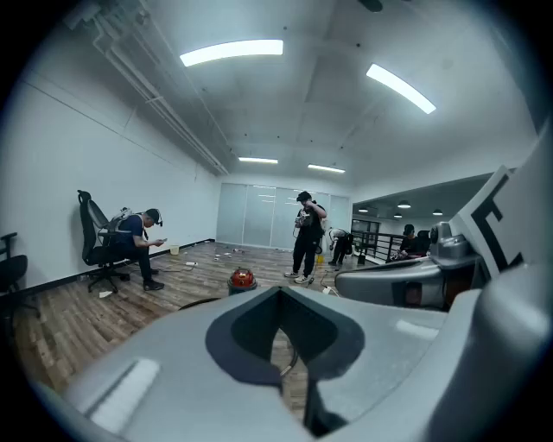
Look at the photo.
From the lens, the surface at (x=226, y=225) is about 16.5 feet away.
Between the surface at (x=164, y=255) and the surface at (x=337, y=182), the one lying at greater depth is the surface at (x=337, y=182).
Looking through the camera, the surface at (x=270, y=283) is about 6.8 feet away.
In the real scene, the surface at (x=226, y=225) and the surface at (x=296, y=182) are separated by 10.9 feet, point to point.
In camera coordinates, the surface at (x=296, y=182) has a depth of 16.8 feet.
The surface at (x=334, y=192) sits 16.9 feet from the camera.
